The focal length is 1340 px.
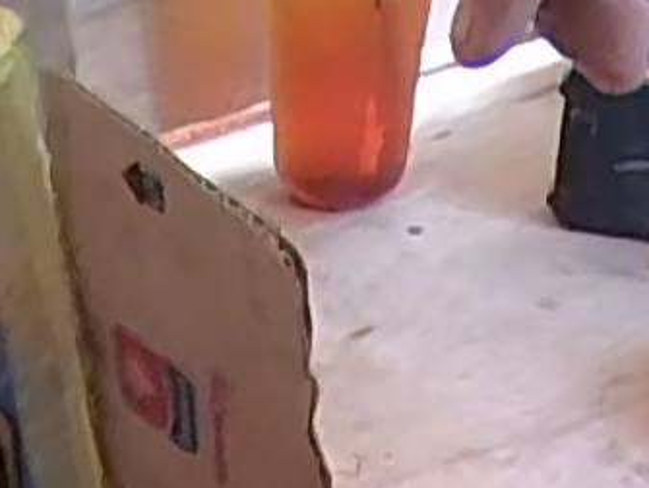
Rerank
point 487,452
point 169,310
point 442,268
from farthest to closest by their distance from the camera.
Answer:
point 442,268, point 487,452, point 169,310

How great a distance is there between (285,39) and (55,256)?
0.227 meters

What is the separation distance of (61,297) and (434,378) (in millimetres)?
198

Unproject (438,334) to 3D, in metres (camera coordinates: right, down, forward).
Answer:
(0.046, 0.036, 0.539)

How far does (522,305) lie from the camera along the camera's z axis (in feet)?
1.822

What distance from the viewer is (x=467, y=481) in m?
0.473

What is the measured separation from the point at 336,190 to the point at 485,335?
109 mm

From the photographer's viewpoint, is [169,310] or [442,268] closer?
[169,310]

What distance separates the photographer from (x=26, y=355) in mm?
366

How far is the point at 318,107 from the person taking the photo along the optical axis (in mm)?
581

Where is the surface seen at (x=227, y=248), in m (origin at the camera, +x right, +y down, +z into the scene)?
(-0.022, 0.001, 0.302)

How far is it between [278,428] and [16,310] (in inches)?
3.24

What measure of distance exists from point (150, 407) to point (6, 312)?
0.047 m

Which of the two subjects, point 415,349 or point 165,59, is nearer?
point 415,349

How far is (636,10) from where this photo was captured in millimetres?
338

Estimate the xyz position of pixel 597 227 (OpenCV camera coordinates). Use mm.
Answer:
(122, -7, 601)

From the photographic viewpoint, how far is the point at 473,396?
1.676 feet

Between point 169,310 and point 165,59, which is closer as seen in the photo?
point 169,310

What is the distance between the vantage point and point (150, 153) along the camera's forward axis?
1.001 feet

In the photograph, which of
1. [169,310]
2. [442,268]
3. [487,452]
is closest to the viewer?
[169,310]

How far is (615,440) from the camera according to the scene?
1.598 ft

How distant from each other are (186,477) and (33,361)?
0.055 meters

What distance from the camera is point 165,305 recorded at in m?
0.338
